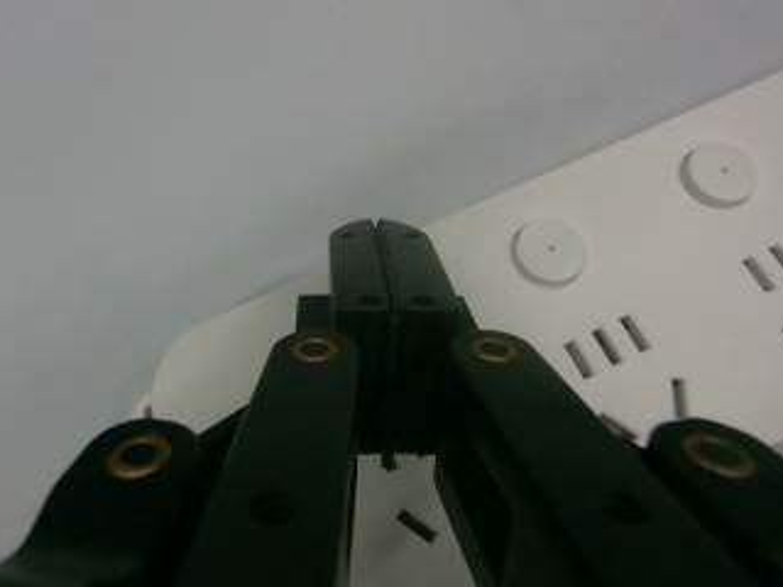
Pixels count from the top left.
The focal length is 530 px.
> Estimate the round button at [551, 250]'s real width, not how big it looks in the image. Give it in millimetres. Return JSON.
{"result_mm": 15}
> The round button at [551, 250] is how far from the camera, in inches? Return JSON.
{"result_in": 4.4}
